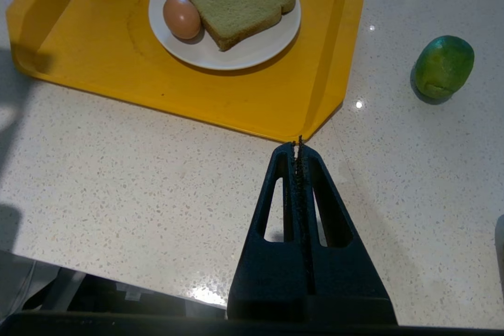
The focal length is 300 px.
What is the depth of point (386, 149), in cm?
36.3
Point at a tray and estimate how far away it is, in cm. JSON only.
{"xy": [87, 47], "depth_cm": 39.1}
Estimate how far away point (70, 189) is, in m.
0.329
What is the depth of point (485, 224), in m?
0.341
